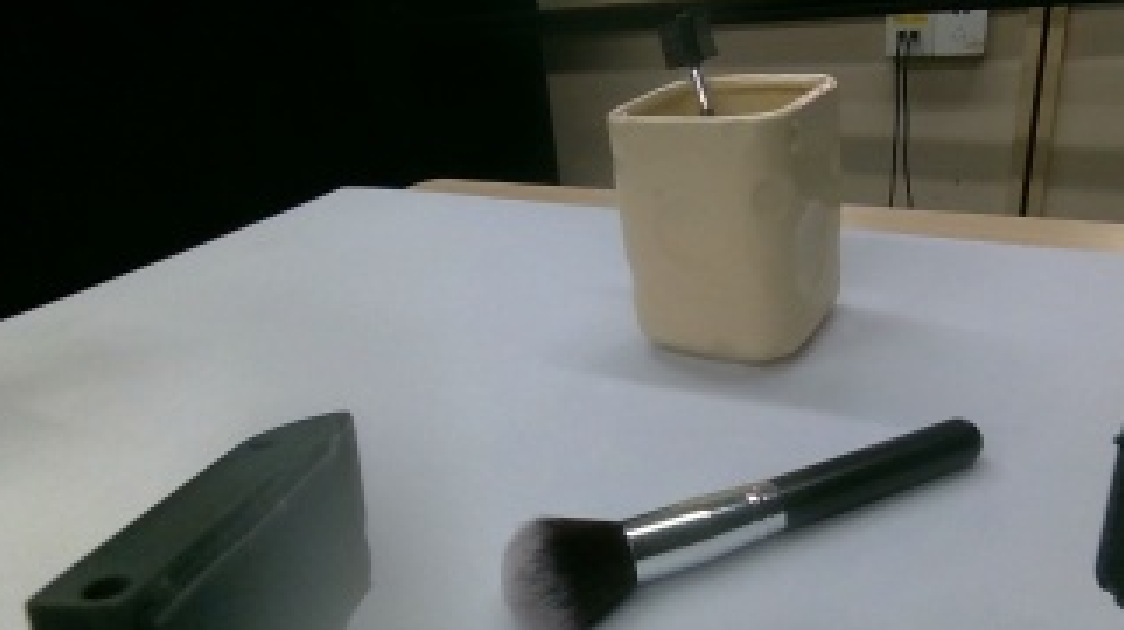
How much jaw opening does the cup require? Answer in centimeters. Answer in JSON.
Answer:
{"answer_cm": 9.6}
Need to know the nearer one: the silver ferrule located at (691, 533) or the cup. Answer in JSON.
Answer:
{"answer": "silver ferrule"}
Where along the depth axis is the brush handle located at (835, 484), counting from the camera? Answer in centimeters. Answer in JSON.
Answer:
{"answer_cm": 24.5}
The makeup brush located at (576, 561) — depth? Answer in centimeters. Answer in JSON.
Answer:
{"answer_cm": 21.7}
